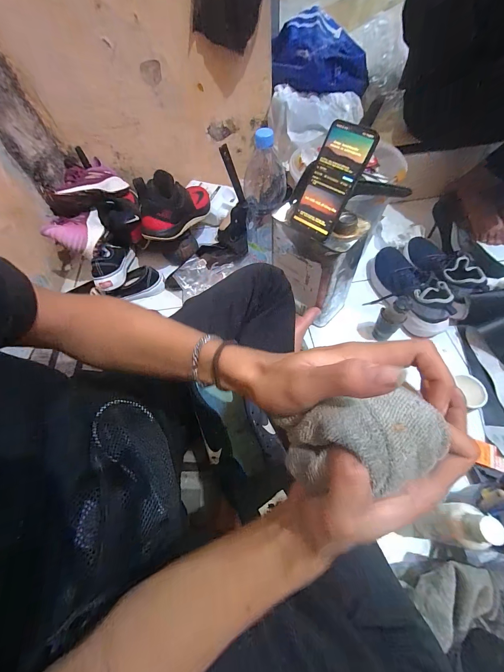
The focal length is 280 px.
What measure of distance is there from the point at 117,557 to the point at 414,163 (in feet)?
3.503

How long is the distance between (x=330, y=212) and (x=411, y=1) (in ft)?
1.927

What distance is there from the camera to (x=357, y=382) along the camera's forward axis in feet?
0.491

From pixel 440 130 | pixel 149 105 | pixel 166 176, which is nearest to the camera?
pixel 166 176

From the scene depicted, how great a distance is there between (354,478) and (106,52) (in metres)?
0.924

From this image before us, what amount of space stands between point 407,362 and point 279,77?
2.915 ft

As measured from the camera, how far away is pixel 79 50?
23.30 inches

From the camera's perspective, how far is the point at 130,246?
2.511 ft

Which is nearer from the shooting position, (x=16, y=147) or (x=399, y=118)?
(x=16, y=147)

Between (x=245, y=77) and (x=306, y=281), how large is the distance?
0.576 metres

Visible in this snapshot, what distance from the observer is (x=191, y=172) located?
87.6 centimetres

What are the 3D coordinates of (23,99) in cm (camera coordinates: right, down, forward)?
(-53.7, -55.5, 64.0)

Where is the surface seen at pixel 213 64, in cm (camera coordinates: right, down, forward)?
(-9.5, -66.9, 67.0)

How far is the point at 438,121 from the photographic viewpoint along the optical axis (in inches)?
30.68

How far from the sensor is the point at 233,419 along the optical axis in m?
0.418

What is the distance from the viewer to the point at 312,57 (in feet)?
2.100

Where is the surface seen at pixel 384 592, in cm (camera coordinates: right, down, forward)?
(15.0, 28.9, 33.0)

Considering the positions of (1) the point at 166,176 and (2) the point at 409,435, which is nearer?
(2) the point at 409,435

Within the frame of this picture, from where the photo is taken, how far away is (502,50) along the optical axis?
613 mm

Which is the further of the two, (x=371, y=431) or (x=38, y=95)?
(x=38, y=95)

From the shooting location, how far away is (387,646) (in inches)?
11.45

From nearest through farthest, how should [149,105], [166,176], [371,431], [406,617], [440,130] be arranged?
[371,431] < [406,617] < [166,176] < [149,105] < [440,130]

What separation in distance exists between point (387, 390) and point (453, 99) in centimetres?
100.0
